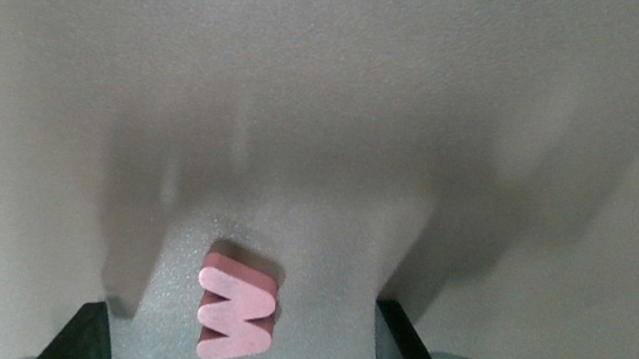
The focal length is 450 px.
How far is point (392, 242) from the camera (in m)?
0.136
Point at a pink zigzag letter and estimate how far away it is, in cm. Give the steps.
Position in the image: (238, 306)
Edge pixels: (200, 306), (274, 308)
Size in the image = √((274 − 200)² + (308 − 306)²) = 74 px
Physical size ≈ 2.3 cm
Depth = focal length × physical size / size in the image = 450 × 2.3 / 74 = 14.0 cm
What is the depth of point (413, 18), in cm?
11.5
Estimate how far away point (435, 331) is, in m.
0.144
